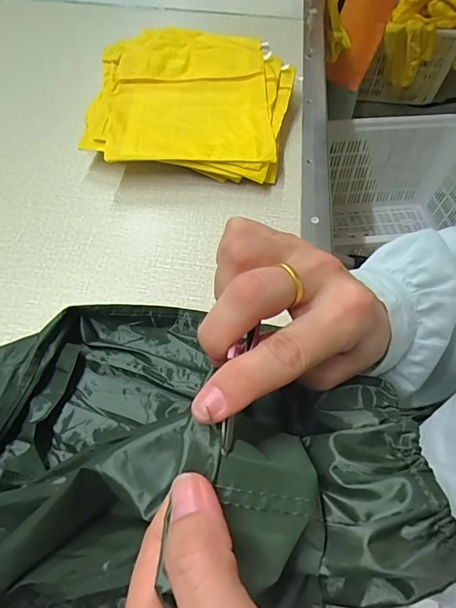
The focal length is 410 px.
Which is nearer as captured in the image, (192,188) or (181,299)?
(181,299)

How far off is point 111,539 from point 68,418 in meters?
0.24

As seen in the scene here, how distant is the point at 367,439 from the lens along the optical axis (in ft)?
0.56

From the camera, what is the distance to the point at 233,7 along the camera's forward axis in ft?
3.31

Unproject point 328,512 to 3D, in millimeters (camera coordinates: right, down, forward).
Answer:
(38, 80, 156)

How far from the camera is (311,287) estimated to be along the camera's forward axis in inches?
6.84

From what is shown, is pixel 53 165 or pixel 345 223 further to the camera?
pixel 345 223

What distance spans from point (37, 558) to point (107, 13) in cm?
112.2

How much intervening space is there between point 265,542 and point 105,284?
454 mm

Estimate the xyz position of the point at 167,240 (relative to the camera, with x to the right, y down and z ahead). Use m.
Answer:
(-0.089, -0.092, 0.589)

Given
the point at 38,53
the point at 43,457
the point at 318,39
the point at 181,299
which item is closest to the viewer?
the point at 43,457

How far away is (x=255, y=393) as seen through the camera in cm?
14.7

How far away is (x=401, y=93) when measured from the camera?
244.3 cm

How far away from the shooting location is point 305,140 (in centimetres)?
74.5

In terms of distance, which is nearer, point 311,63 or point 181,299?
point 181,299

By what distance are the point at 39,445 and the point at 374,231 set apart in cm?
168.4

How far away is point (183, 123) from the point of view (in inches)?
26.53

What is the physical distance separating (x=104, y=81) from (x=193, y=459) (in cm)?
83.1

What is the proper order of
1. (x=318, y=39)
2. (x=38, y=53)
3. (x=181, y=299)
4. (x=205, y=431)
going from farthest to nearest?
(x=318, y=39)
(x=38, y=53)
(x=181, y=299)
(x=205, y=431)

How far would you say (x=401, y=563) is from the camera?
0.460 feet

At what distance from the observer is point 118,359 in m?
0.47

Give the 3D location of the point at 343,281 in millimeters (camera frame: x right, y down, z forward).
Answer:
(50, -10, 177)

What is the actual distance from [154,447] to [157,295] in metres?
0.33
